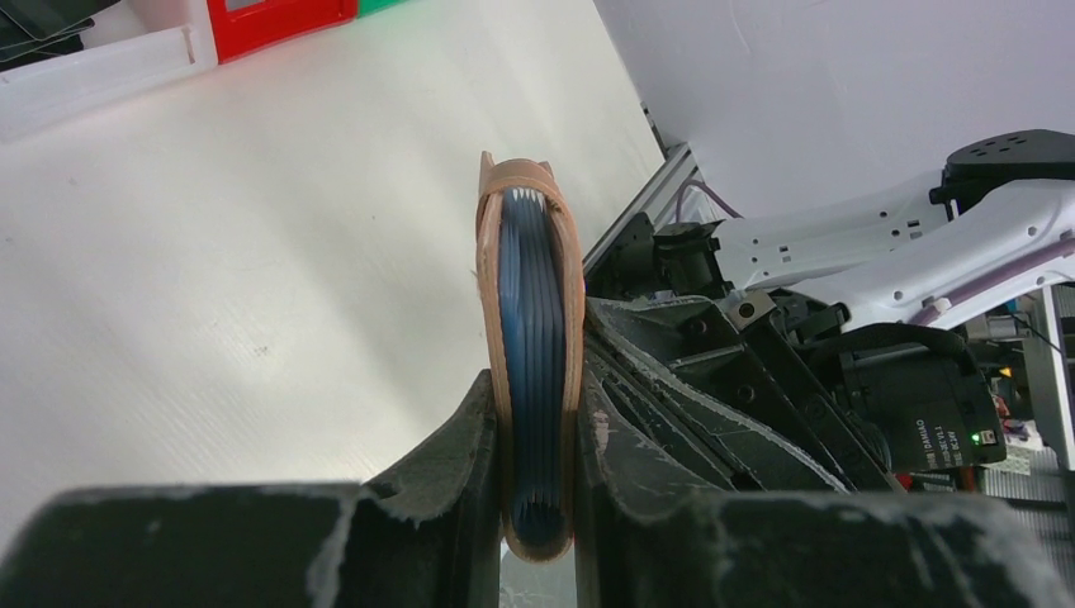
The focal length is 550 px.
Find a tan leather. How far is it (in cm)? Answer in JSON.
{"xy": [516, 174], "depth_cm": 12.8}
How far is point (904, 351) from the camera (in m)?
0.256
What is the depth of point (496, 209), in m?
0.124
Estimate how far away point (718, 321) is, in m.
0.212
